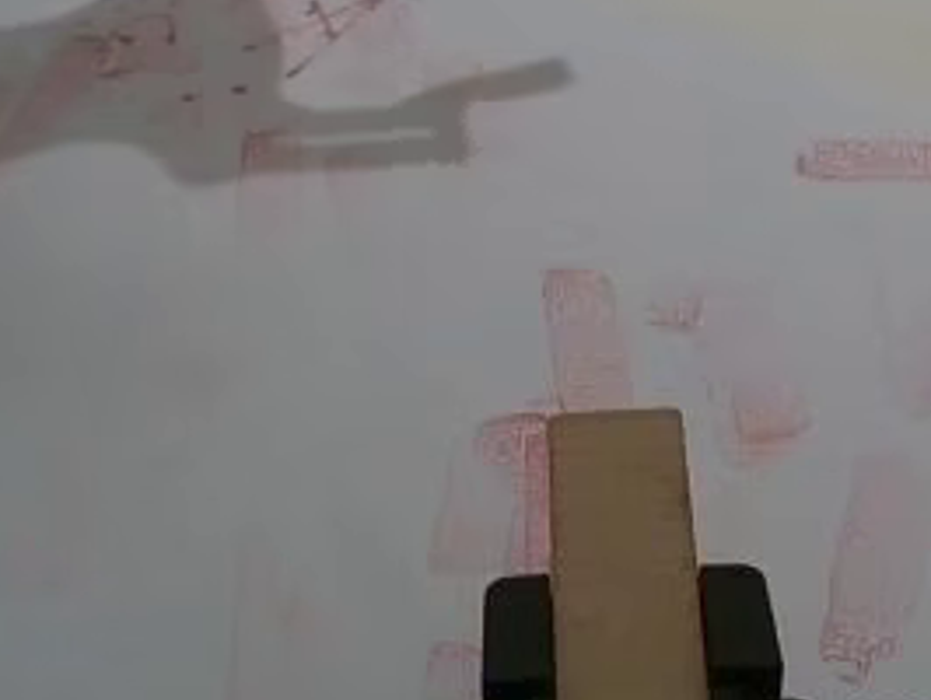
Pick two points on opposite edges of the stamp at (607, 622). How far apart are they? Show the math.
True size ~ 1.8 cm
Endpoints: (549, 626), (703, 617)
Size in the image = sqrt((703 - 549)**2 + (626 - 617)**2) = 154 px
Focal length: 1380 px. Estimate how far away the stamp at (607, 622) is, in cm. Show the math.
Depth = focal length * true size / size in the image = 1380 * 1.8 / 154 = 16.1 cm
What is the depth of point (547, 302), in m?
0.240
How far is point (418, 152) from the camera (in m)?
0.270
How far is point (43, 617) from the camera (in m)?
0.208
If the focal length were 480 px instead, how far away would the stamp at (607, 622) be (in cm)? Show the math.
Depth = focal length * true size / size in the image = 480 * 1.8 / 154 = 5.6 cm
